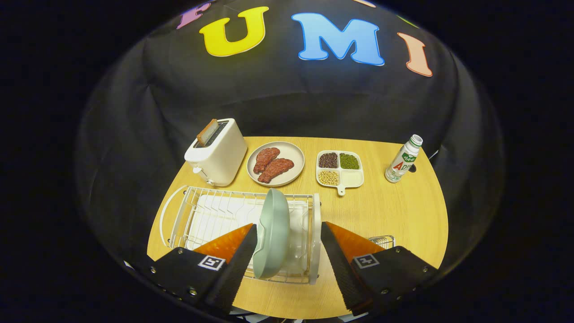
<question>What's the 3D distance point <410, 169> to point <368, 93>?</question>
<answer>About 381 mm</answer>
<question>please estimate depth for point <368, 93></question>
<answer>About 468 mm</answer>
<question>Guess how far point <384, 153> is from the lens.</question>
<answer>About 494 mm</answer>
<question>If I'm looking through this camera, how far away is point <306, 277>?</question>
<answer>About 250 mm</answer>
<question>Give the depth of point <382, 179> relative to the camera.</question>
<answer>About 419 mm</answer>
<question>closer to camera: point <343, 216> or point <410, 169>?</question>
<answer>Point <343, 216></answer>
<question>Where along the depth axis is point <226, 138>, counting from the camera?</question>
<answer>About 421 mm</answer>
